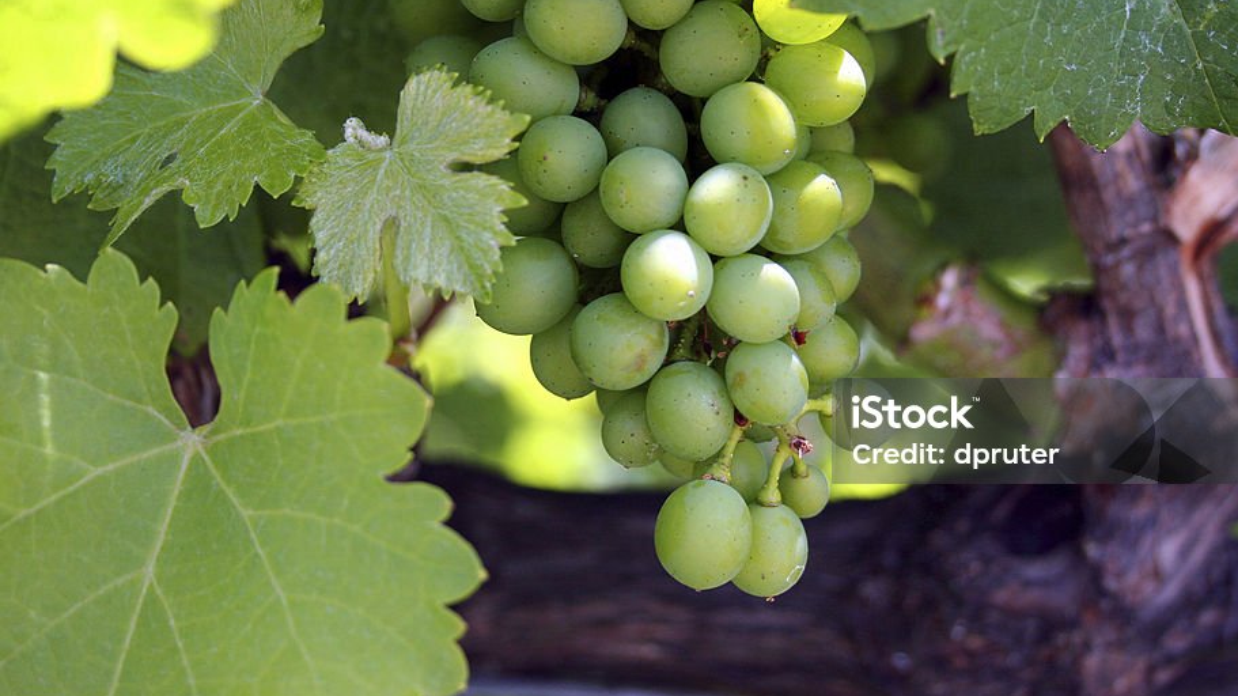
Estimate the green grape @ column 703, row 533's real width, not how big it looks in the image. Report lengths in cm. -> My estimate is 1.3 cm.
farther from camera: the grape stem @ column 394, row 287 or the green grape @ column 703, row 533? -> The grape stem is the more distant one.
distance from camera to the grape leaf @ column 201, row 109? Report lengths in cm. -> The camera is 24.9 cm from the grape leaf @ column 201, row 109.
